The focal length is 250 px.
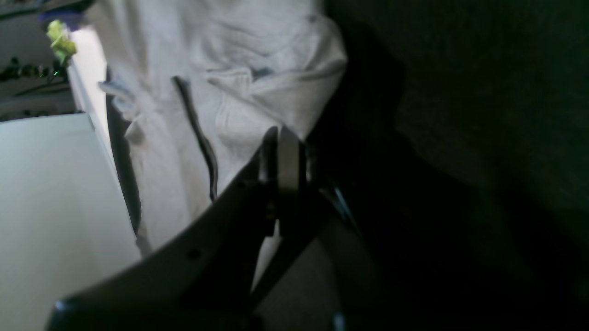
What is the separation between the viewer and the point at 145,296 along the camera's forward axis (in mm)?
47

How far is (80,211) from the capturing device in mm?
680

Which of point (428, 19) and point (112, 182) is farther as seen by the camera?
point (112, 182)

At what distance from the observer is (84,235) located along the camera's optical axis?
2.146ft

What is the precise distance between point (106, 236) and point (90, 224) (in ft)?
0.179

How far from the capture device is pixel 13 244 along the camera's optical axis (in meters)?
0.604

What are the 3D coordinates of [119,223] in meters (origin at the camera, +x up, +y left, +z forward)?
(-0.159, 0.487, 0.694)

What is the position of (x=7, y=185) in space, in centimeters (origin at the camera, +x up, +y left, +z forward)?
(-5.1, 77.2, 66.0)

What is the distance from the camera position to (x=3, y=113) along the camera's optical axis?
1.000 meters

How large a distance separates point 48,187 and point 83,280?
285mm

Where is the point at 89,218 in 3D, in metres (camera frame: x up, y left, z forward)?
(-0.141, 0.557, 0.676)

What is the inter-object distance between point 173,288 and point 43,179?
93.5 centimetres

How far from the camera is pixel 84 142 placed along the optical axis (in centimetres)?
77.7

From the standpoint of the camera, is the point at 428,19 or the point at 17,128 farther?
the point at 17,128

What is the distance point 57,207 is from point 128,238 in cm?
20.4

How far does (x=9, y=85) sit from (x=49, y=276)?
97.0 centimetres

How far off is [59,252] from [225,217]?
82.3cm

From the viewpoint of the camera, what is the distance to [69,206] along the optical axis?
680 mm

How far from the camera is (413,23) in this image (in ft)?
0.275

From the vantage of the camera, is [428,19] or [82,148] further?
[82,148]

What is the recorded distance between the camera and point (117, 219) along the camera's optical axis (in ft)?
2.286
